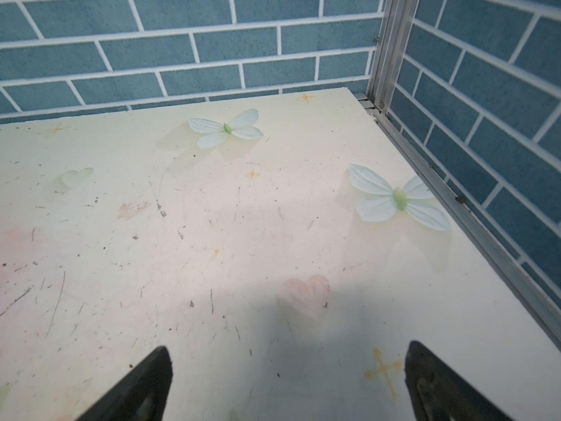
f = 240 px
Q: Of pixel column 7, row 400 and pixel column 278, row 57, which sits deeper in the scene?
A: Pixel column 278, row 57.
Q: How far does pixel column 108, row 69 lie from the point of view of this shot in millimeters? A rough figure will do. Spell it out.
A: Three hundred fifty-eight millimetres.
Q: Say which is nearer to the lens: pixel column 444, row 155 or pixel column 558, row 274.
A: Pixel column 558, row 274.
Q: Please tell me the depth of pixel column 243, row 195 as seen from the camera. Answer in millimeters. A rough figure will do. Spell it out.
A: Two hundred fifty-eight millimetres.
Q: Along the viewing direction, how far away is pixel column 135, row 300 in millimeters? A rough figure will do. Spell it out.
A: One hundred eighty-five millimetres.
